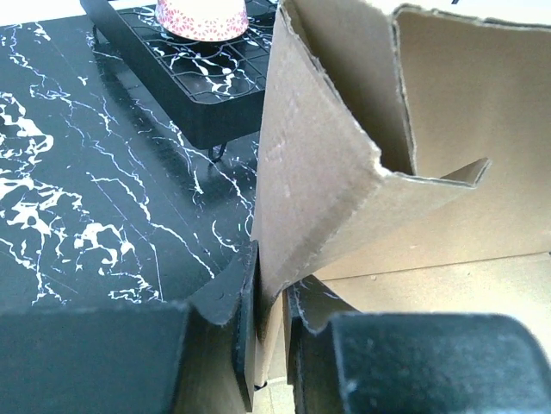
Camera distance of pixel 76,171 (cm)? 28.7
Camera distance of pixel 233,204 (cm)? 29.7
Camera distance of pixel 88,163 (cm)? 29.4
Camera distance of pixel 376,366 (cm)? 3.0
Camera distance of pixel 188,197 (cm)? 29.3
